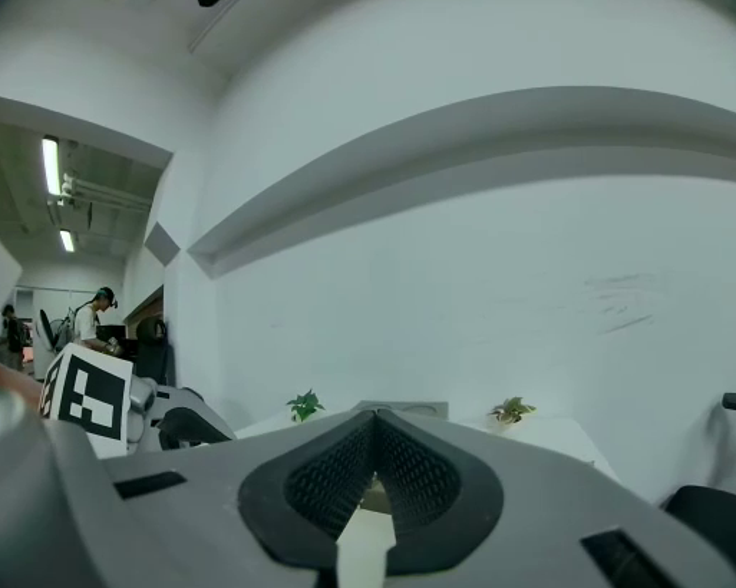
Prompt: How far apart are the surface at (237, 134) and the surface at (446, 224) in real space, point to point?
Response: From the surface at (237, 134) to the surface at (446, 224) it is 1.121m.

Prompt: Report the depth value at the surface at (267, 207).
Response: The distance between the lens and the surface at (267, 207) is 0.758m.

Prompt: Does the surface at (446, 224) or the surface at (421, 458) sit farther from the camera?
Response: Of the pair the surface at (446, 224) and the surface at (421, 458), the one farther out is the surface at (446, 224).

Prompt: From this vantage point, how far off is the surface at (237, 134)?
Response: The camera depth at the surface at (237, 134) is 0.867m.

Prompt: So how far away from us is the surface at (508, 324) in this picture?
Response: From the lens, the surface at (508, 324) is about 0.439m away.

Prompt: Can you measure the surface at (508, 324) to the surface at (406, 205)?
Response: distance from the surface at (508, 324) to the surface at (406, 205) is roughly 0.411m

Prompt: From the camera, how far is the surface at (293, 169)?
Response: The camera sees the surface at (293, 169) at a depth of 0.590m.

